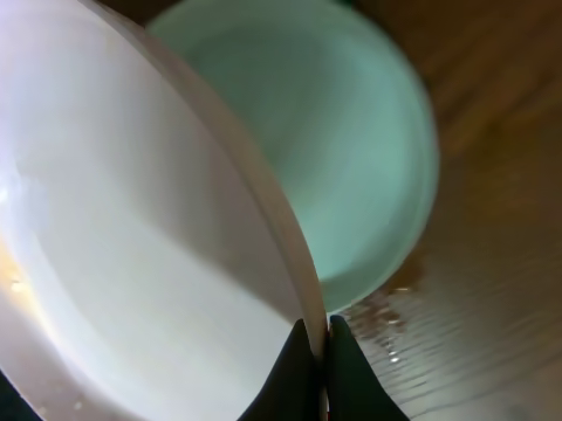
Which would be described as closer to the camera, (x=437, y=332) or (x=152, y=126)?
(x=152, y=126)

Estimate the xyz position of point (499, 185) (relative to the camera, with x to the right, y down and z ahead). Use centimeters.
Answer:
(13.0, -1.5, 21.7)

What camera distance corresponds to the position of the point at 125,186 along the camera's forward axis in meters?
0.119

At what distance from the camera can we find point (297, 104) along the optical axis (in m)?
0.218

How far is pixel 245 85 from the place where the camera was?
0.221 meters

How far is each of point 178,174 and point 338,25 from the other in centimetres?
13.9

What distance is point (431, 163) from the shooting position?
0.691 ft

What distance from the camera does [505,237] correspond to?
0.732 ft

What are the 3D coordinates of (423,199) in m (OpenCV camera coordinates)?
(0.082, -0.006, 0.212)

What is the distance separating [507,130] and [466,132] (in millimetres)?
23

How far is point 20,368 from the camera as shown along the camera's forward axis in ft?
0.572

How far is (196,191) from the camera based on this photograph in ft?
0.351

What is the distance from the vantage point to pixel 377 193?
0.222 m

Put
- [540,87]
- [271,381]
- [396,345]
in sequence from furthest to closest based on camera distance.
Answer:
[396,345], [540,87], [271,381]

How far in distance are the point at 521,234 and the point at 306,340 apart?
0.661 feet

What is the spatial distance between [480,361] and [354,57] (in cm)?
21.1

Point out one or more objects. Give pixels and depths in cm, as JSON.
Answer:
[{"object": "mint plate", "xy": [326, 164], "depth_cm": 22.4}]

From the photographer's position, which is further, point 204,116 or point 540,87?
point 540,87
